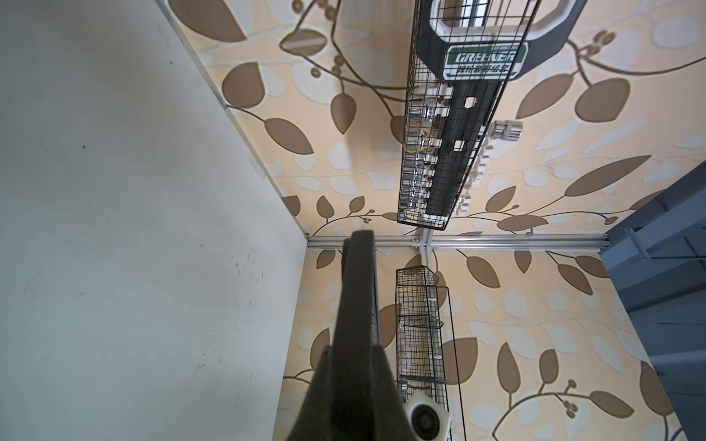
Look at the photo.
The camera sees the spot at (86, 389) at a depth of 24.3 cm.
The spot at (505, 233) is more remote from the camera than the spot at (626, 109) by 35.5 cm.
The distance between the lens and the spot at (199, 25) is 37.5 cm.
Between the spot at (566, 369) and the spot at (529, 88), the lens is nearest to the spot at (529, 88).
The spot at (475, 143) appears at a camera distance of 31.4 cm.
